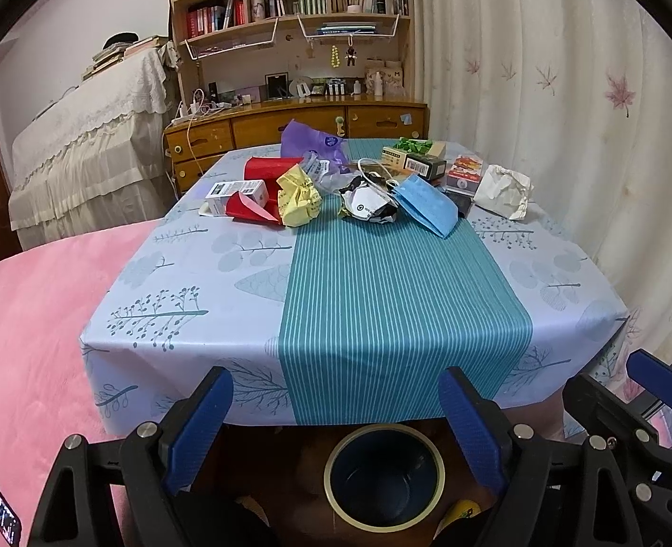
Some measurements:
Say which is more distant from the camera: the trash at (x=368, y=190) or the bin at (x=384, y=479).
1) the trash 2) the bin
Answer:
2) the bin
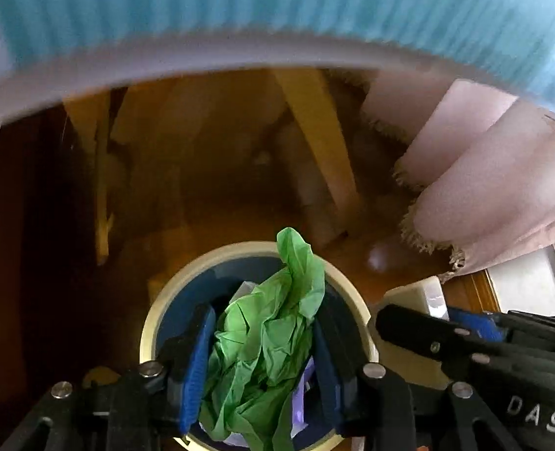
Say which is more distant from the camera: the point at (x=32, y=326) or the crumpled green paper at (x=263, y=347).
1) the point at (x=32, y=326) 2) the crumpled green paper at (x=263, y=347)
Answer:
1) the point at (x=32, y=326)
